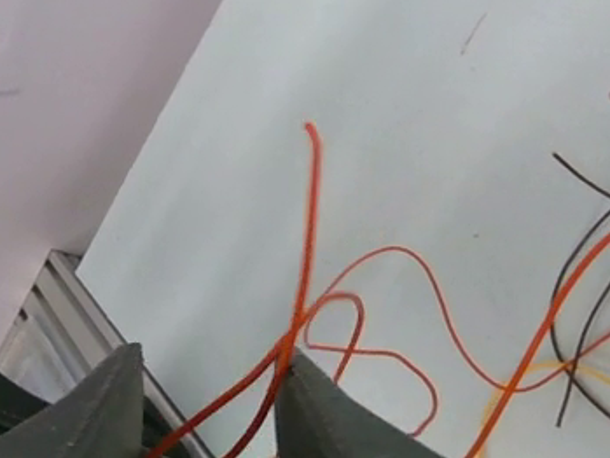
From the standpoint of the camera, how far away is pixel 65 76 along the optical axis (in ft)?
1.967

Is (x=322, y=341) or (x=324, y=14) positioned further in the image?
(x=324, y=14)

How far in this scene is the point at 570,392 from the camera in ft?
1.093

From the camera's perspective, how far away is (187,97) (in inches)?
23.11

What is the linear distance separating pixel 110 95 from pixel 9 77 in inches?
3.86

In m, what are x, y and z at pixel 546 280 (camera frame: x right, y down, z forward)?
(0.119, 0.026, 0.357)

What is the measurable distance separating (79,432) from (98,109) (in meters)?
0.587

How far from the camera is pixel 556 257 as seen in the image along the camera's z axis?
14.04 inches

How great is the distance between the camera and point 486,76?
412mm

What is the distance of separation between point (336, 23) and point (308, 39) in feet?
0.079

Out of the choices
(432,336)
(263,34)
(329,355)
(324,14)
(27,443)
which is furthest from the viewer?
(263,34)

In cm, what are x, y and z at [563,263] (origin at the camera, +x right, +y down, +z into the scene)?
(12.6, 1.7, 35.4)

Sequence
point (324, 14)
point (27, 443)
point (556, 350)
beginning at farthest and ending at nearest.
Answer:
point (324, 14), point (556, 350), point (27, 443)

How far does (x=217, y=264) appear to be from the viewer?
1.657 feet

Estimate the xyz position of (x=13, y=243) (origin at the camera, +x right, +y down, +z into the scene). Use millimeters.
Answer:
(-285, 13, 639)

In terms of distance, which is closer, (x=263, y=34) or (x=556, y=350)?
(x=556, y=350)

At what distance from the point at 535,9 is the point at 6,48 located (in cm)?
40.4

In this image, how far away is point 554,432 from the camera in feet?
1.089

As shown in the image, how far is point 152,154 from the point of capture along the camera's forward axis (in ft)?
1.960

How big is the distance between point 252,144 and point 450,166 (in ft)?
0.547

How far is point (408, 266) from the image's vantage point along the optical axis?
407mm

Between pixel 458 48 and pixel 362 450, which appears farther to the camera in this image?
pixel 458 48

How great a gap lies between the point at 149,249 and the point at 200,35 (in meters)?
0.228
